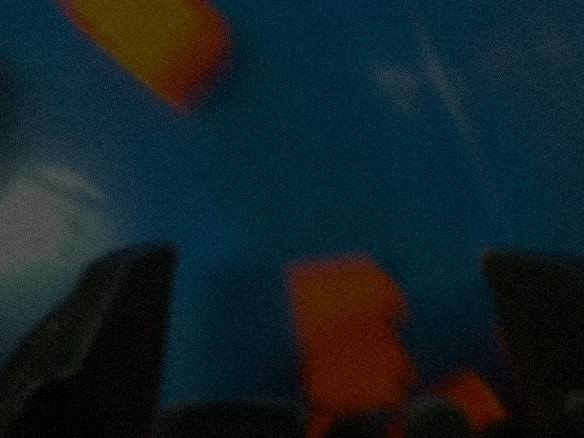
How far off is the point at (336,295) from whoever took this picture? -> 4.5 inches
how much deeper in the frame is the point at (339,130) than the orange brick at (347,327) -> 1.1 inches
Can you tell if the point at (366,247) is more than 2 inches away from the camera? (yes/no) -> yes
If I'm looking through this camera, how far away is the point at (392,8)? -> 5.8 inches
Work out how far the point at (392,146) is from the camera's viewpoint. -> 5.5 inches
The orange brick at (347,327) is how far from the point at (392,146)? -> 2.1 inches
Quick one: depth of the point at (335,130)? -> 5.5 inches
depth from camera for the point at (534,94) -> 5.6 inches
